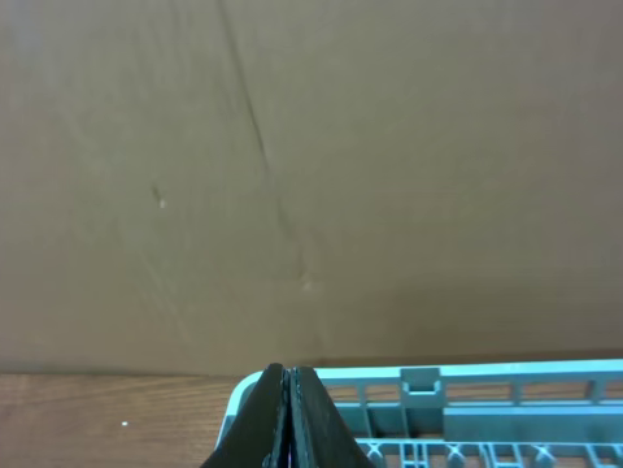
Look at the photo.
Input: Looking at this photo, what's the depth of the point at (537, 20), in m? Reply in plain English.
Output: The image puts the point at (537, 20) at a depth of 0.241m.
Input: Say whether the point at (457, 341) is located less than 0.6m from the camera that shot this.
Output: Yes.
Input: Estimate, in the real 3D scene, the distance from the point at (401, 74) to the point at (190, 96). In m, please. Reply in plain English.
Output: The vector from the point at (401, 74) to the point at (190, 96) has a length of 0.144m.
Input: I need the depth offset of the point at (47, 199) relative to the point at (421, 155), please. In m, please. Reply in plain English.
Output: The point at (47, 199) sits deeper in the scene than the point at (421, 155), by 0.068m.
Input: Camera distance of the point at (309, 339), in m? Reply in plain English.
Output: The depth at the point at (309, 339) is 0.420m.
